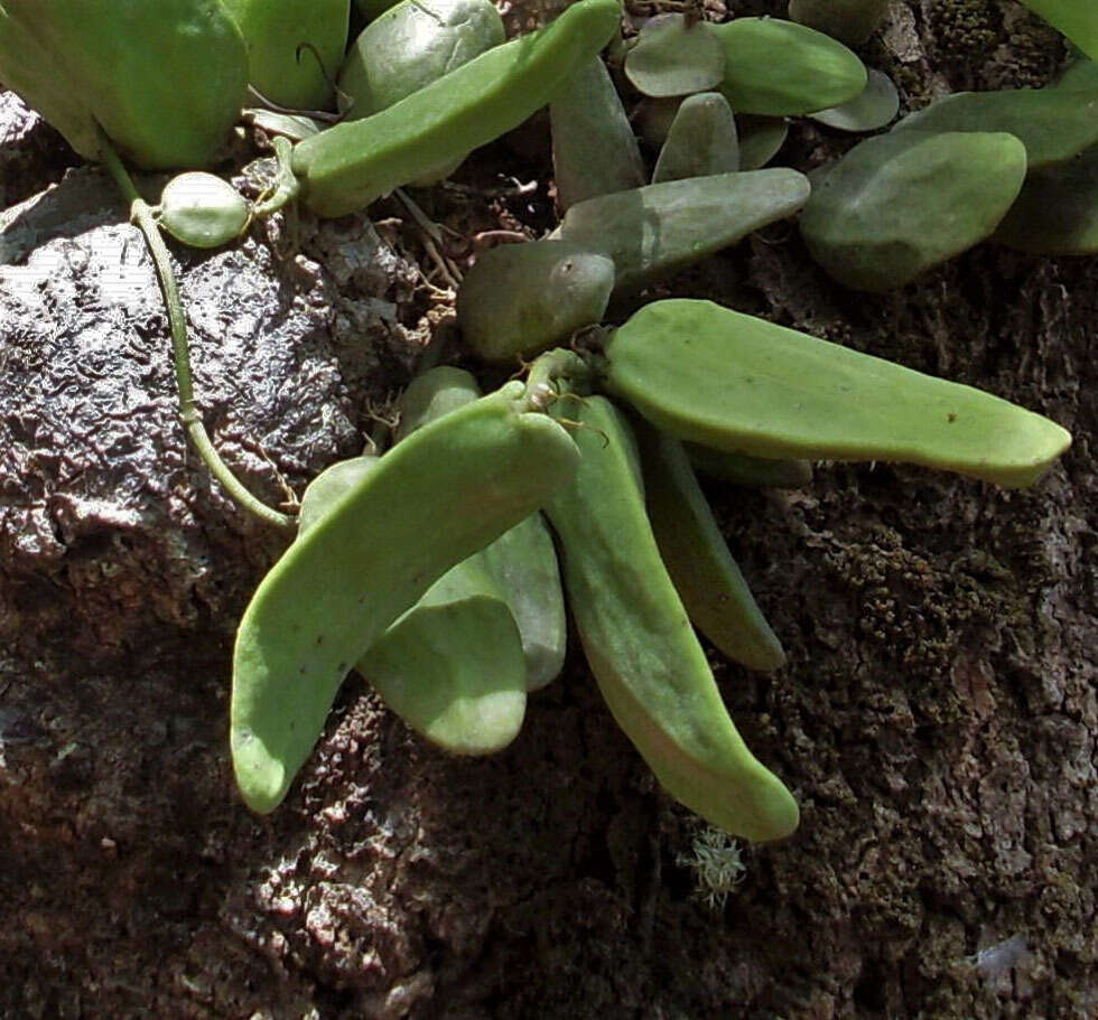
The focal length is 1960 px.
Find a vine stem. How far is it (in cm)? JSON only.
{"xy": [180, 340], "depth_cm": 25.4}
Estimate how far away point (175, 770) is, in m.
0.259
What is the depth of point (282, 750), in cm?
22.8
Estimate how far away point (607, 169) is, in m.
0.277
